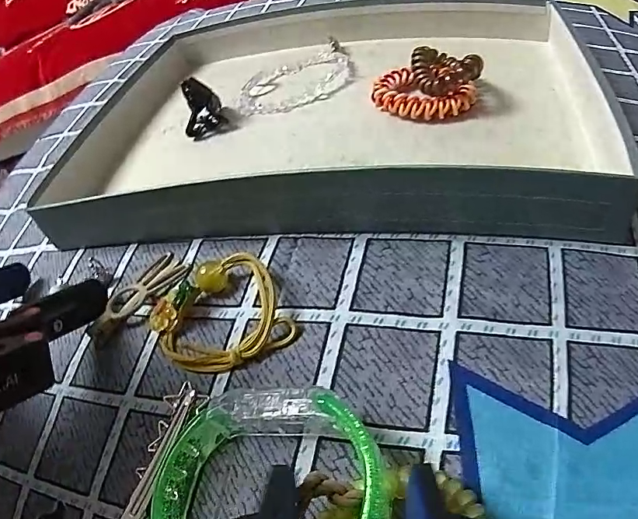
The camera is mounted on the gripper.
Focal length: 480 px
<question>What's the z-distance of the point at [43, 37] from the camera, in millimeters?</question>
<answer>1301</answer>
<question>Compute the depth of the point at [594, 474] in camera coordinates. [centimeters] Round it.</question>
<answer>12</answer>
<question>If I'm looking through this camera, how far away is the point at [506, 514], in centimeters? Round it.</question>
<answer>12</answer>
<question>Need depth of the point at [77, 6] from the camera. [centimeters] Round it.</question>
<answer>148</answer>
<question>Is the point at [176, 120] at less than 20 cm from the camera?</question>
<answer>no</answer>
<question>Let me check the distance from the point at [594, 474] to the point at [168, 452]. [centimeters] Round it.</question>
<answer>13</answer>
